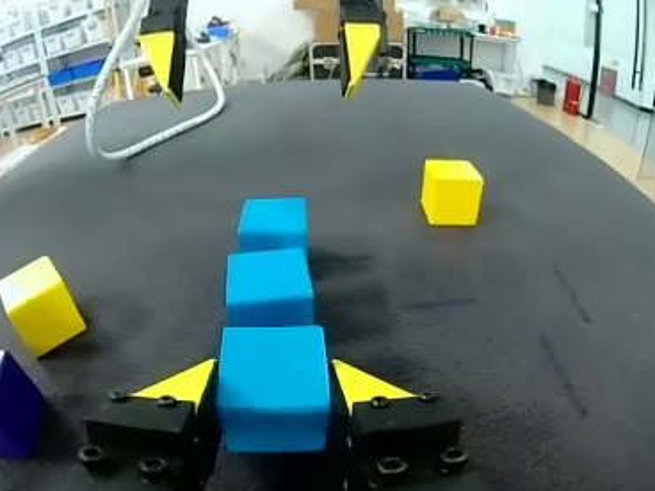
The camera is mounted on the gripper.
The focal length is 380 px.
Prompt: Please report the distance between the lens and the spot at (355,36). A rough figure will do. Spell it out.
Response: Seventeen centimetres.

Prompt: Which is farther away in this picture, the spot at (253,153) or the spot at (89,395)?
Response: The spot at (253,153).

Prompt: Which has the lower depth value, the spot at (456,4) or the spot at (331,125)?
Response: The spot at (331,125).

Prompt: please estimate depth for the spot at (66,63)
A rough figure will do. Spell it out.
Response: Three hundred thirty-six centimetres.

